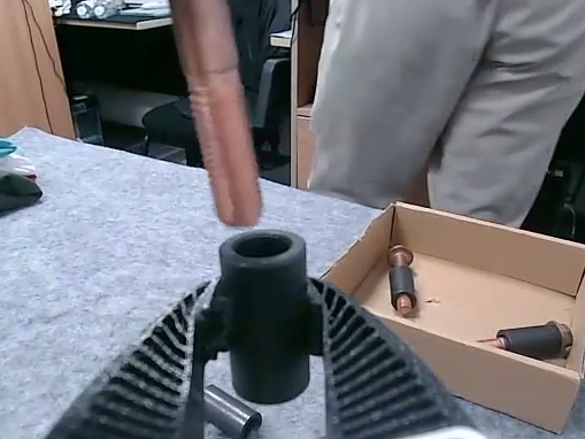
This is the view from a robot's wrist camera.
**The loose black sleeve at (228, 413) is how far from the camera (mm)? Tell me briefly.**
The depth is 274 mm.

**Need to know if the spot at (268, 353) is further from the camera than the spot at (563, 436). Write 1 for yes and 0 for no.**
0

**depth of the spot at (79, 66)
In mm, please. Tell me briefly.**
Looks like 2313 mm.

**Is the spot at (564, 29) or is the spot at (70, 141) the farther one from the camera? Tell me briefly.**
Farther: the spot at (70, 141)

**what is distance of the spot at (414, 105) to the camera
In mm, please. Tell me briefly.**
It's 653 mm away.

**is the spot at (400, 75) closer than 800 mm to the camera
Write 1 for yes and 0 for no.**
1

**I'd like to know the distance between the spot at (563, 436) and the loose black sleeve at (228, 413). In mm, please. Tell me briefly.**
About 177 mm, straight-line.

